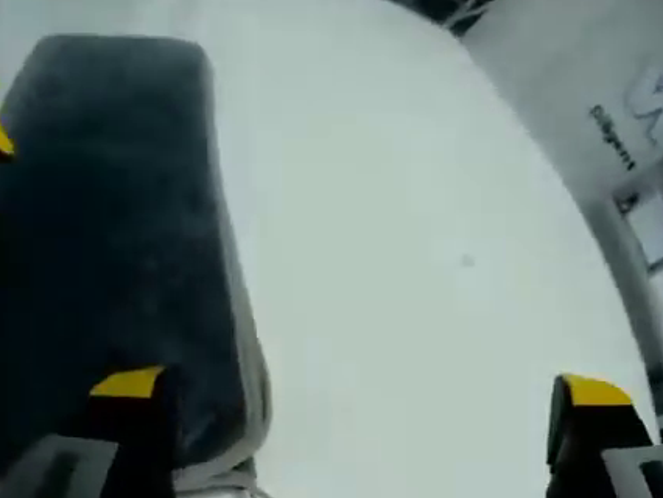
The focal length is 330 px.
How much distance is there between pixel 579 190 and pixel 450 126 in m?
2.210

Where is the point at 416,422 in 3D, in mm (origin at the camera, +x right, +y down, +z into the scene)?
(61, 130, 215)

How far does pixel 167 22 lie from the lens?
0.273 meters

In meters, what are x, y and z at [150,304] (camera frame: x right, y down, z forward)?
(-0.088, 0.028, 0.141)

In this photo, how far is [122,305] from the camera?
133 mm

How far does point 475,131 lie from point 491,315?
338 mm

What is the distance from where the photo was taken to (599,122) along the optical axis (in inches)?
64.50

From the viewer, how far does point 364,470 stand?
7.17 inches

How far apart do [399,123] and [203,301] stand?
0.322 m

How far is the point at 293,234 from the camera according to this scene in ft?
0.786

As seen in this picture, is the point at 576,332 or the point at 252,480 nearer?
the point at 252,480

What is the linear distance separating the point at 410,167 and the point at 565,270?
1.132 ft

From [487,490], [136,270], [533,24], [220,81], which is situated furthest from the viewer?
[533,24]

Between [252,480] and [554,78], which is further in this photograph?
[554,78]

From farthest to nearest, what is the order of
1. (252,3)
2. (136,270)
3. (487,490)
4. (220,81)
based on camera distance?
1. (252,3)
2. (220,81)
3. (487,490)
4. (136,270)

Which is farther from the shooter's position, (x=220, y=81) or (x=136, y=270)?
(x=220, y=81)

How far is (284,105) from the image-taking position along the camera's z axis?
0.974 feet

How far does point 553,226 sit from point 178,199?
1.906 ft

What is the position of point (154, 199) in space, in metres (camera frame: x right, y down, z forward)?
(-0.098, -0.026, 0.163)

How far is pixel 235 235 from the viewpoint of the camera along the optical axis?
0.218 metres

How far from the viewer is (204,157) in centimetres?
19.4

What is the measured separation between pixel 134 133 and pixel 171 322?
4.78 inches

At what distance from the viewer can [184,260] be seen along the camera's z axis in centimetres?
15.9
